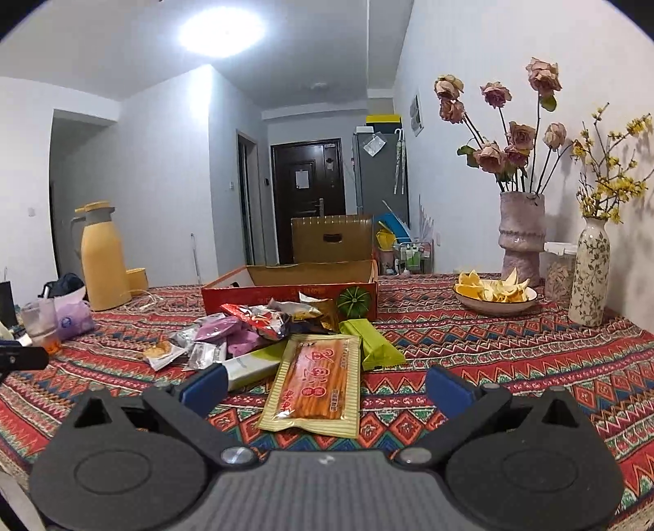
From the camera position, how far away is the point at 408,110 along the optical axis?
2.464 m

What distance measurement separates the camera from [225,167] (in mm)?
3093

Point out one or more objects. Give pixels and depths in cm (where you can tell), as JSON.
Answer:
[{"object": "glass", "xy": [40, 324]}, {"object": "yellow jug", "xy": [101, 257], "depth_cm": 67.0}, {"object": "patterned tablecloth", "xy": [511, 367], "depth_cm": 32.1}, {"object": "open cardboard box", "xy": [286, 291], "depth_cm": 52.8}, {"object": "long orange packet", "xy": [312, 384], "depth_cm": 31.3}, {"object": "bowl", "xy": [495, 293], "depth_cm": 49.6}]

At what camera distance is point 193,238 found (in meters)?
2.914

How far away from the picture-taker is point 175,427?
6.2 cm

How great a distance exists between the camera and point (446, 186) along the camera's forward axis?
1659 millimetres

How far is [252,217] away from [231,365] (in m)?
4.119

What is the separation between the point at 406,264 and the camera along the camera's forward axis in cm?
213.8

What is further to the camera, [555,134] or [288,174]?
[288,174]

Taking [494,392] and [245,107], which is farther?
[245,107]

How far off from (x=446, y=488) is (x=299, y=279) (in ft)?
2.345

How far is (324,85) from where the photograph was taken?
137.98 inches

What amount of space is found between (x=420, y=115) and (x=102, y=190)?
363.9 cm

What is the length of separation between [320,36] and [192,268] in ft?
9.183

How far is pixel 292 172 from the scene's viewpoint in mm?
4801

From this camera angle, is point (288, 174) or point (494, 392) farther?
point (288, 174)

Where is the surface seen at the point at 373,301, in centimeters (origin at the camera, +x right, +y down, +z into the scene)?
(7.5, 1.1, 51.0)

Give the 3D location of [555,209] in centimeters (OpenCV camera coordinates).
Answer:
(59.8, -22.4, 61.4)
